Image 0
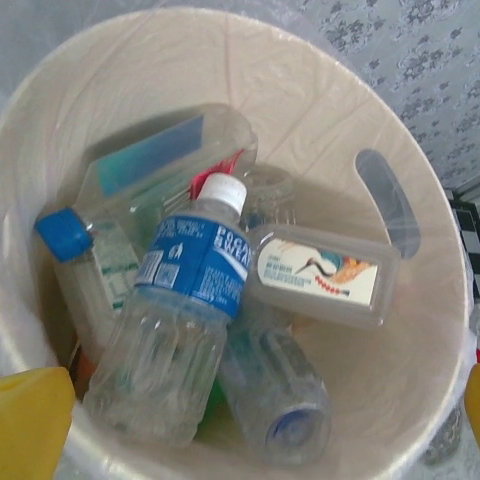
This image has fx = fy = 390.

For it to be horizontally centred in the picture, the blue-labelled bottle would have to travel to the right.
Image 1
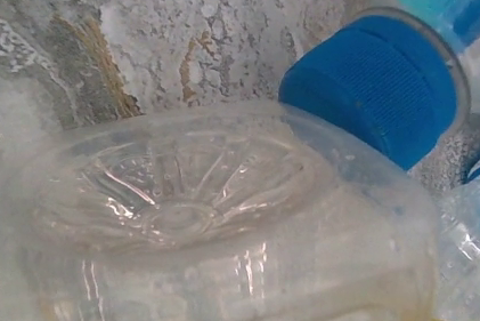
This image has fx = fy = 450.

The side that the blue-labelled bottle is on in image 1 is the right.
